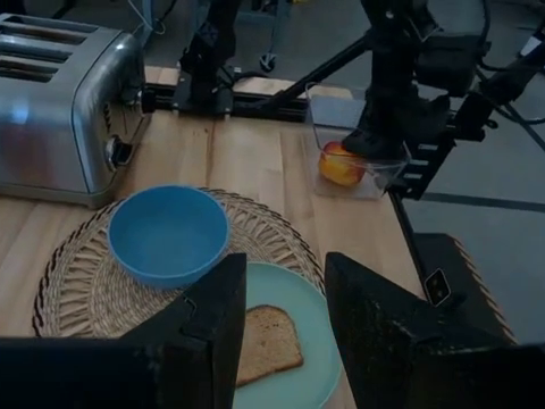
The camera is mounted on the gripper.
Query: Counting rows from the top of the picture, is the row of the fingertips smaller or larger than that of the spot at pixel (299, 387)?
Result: smaller
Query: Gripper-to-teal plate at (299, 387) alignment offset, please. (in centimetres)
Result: right: 3.5 cm, down: 27.3 cm
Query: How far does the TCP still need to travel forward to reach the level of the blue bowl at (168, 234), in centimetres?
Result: ~37.8 cm
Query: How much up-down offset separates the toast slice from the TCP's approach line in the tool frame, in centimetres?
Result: down: 25.2 cm
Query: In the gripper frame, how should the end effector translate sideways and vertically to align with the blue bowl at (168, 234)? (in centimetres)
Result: left: 13.7 cm, down: 15.7 cm
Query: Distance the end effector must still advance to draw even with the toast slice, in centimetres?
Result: ~24.6 cm
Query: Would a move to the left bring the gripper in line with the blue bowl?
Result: yes
